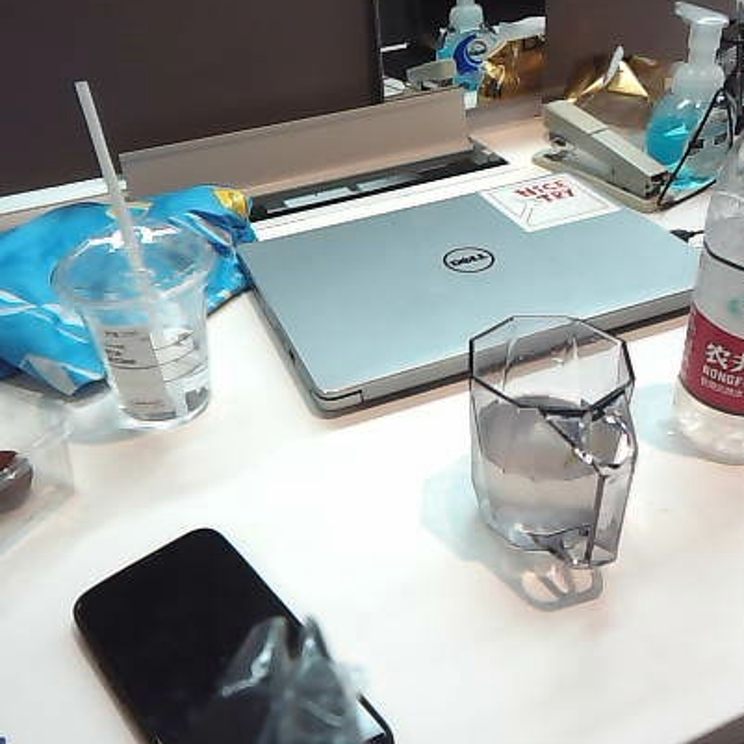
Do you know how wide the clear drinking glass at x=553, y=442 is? Around 7.9 centimeters, I'd say.
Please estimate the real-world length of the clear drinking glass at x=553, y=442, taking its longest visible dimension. 11.8 centimeters end to end.
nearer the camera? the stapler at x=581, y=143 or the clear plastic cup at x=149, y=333 I'd say the clear plastic cup.
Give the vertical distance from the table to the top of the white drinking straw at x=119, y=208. It reaches 18.5 centimeters.
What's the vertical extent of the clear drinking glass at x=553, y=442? It stands 10.2 centimeters high.
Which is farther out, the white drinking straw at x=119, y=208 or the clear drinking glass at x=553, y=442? The more distant is the white drinking straw.
